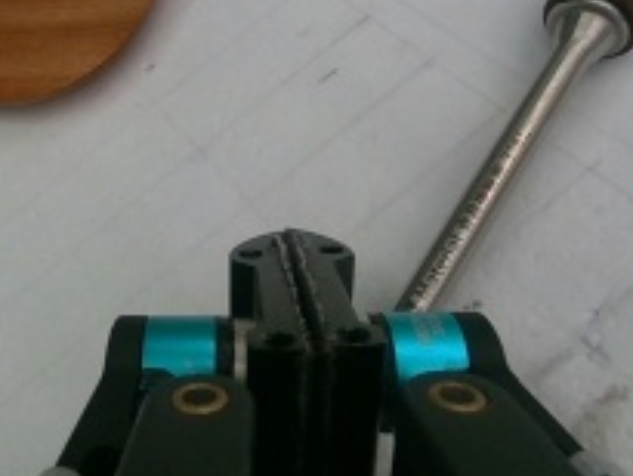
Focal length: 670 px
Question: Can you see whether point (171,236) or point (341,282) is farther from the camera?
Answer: point (171,236)

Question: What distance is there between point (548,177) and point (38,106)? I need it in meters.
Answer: roughly 0.117 m

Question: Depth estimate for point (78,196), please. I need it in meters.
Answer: roughly 0.144 m

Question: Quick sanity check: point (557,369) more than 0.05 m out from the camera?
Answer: yes

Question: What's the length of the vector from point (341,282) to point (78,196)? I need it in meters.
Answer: roughly 0.082 m

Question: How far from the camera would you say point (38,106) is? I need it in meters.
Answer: roughly 0.160 m

